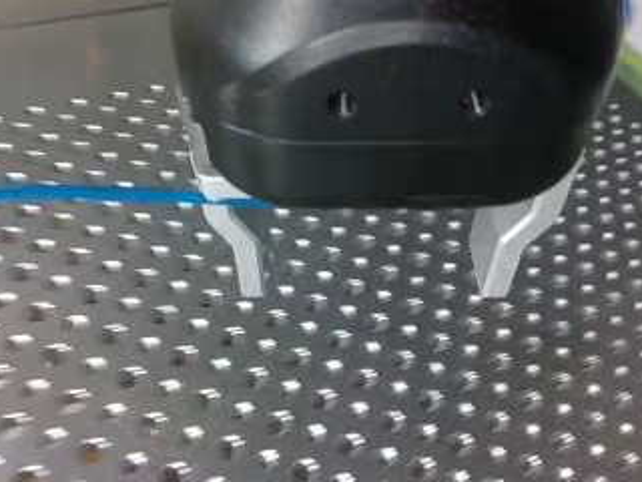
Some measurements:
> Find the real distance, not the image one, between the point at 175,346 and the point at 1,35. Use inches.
8.1 in.
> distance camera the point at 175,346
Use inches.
9.2 in.
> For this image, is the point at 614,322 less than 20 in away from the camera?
Yes.
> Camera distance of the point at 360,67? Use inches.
2.9 in.
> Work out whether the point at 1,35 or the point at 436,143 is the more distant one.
The point at 1,35.
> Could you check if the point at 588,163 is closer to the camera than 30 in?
Yes.
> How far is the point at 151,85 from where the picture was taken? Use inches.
12.8 in.
